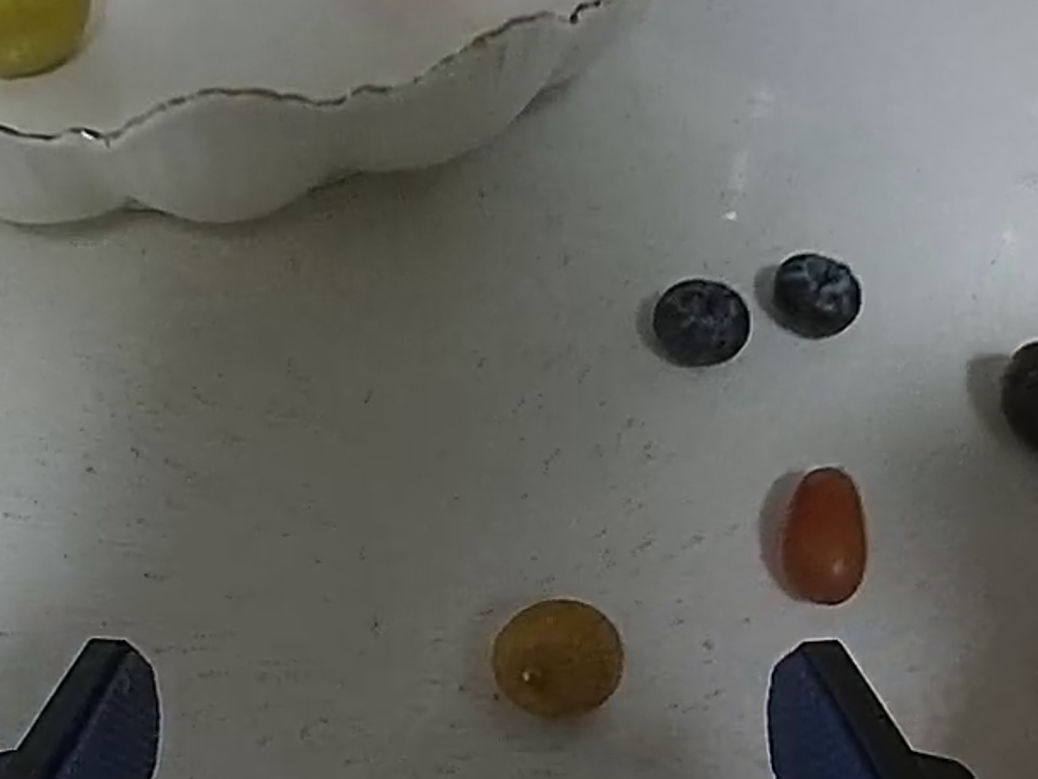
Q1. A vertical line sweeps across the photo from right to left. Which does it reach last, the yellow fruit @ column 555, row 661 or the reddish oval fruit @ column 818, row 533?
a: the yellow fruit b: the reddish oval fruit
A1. a: the yellow fruit

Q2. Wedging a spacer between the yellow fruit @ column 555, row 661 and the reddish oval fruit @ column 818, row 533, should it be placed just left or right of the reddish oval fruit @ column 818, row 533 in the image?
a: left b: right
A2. a: left

